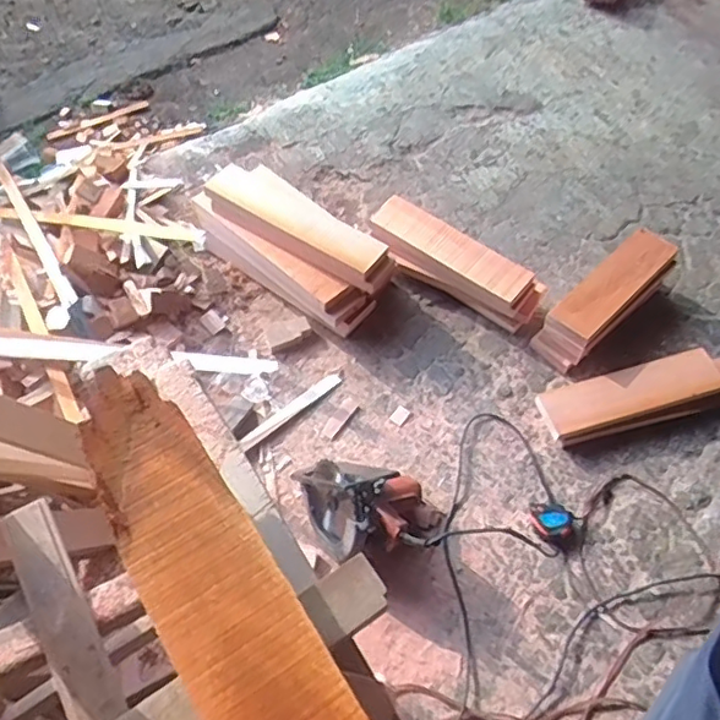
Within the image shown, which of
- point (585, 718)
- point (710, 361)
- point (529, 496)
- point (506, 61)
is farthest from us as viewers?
point (506, 61)

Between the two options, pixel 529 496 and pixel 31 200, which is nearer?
pixel 529 496

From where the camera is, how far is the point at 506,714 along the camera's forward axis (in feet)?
4.09

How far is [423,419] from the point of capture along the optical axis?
1579 mm

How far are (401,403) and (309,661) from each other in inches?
40.27

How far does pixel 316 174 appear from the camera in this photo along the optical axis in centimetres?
196.5

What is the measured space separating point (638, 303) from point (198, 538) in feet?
4.46

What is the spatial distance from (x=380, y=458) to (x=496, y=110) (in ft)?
4.02

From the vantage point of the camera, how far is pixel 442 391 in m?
1.61

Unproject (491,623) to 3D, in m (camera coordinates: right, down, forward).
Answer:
(0.258, 0.517, 1.342)

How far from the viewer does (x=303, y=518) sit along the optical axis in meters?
1.42

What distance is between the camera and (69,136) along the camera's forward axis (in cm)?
214.5

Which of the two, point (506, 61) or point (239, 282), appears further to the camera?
point (506, 61)

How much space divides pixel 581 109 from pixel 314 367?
4.006 feet

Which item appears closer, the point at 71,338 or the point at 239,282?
the point at 71,338

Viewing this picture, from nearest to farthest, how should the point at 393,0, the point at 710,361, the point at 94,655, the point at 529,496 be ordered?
the point at 94,655 < the point at 529,496 < the point at 710,361 < the point at 393,0

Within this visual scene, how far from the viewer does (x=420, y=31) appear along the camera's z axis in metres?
2.42

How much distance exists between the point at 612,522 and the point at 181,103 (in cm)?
181.4

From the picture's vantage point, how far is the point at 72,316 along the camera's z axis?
151.2 centimetres

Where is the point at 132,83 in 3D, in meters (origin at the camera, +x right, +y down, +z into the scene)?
(-0.756, -0.919, 2.278)

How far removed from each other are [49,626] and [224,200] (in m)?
1.11

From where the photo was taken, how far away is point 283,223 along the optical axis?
1573 mm

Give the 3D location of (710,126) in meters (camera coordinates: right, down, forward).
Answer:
(1.060, -0.705, 2.070)
